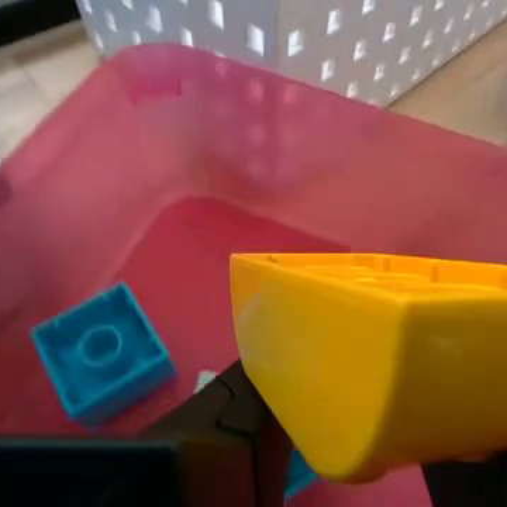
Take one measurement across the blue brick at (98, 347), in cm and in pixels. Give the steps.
Actual size: about 3.6 cm
Opposite edges: (77, 306), (128, 404)
Size in the image = sqrt((128 - 77)^2 + (404 - 306)^2) = 110 px
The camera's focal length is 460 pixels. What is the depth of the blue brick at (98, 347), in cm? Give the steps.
Distance = focal length * actual size / size in the image = 460 * 3.6 / 110 = 15.1 cm
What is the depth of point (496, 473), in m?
0.06
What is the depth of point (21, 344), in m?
0.15
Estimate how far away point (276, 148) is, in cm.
17.4
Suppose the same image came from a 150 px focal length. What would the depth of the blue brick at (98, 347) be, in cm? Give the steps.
Distance = focal length * actual size / size in the image = 150 * 3.6 / 110 = 4.9 cm
